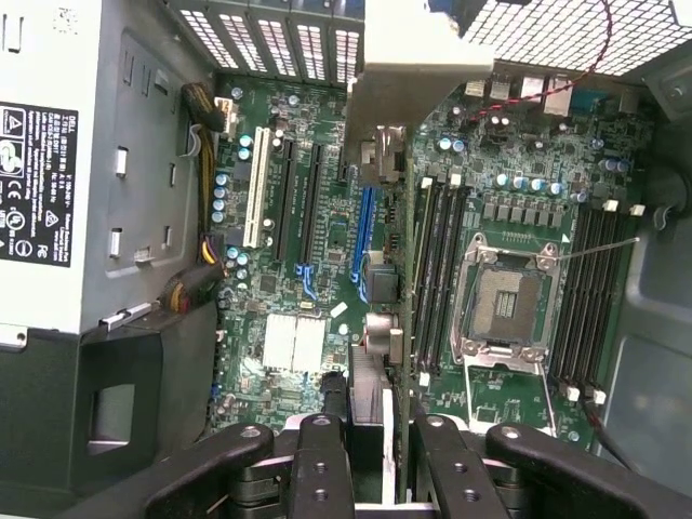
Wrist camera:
the end bracket at pixel x=421, y=65 z distance from camera: 8 cm.
less depth (pixel x=507, y=89 vs pixel x=366, y=393): Pixel x=366, y=393.
the motherboard at pixel x=509, y=184 depth from viewpoint: 32 cm.
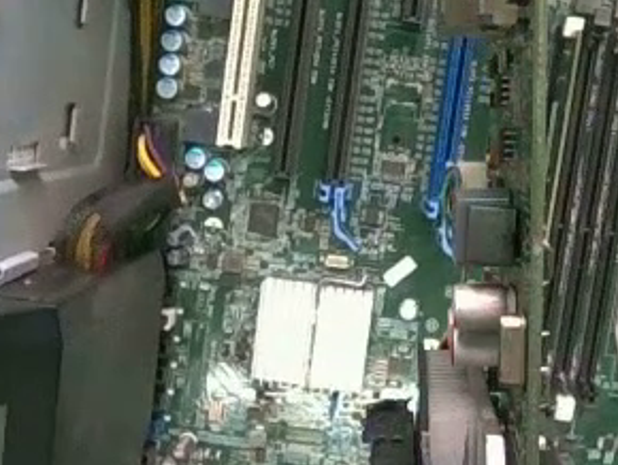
pixel x=30, y=45 z distance from camera: 24 cm.
the motherboard at pixel x=244, y=229 depth from viewpoint: 34 cm.
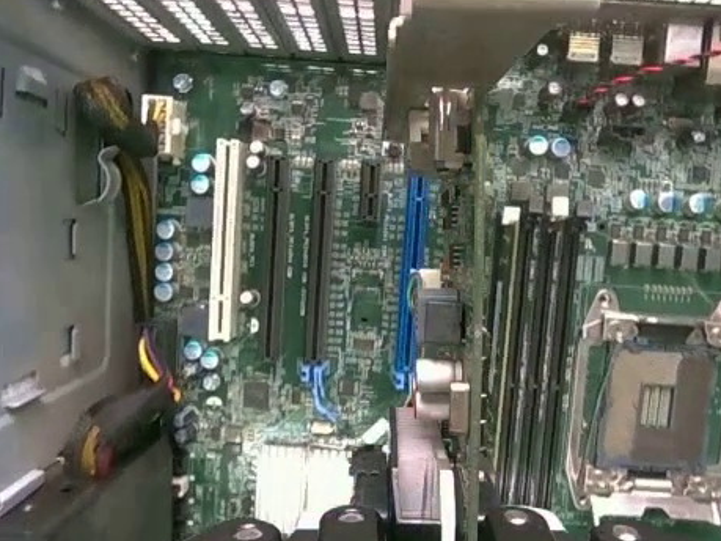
the motherboard at pixel x=355, y=298 z distance from camera: 28 cm.
pixel x=594, y=227 depth from viewpoint: 27 cm.
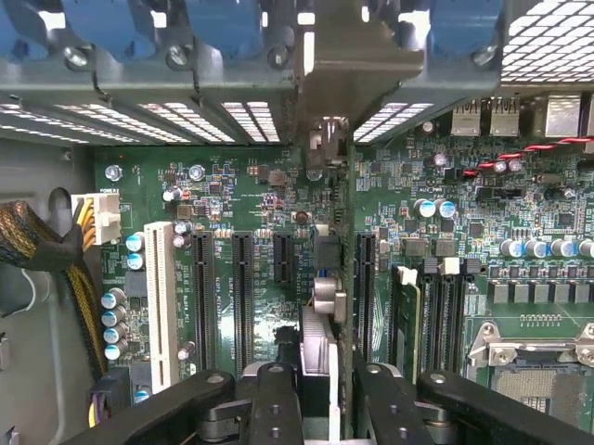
the processor socket at pixel x=538, y=364 z distance from camera: 19 cm.
the green motherboard at pixel x=260, y=195 depth from viewpoint: 18 cm.
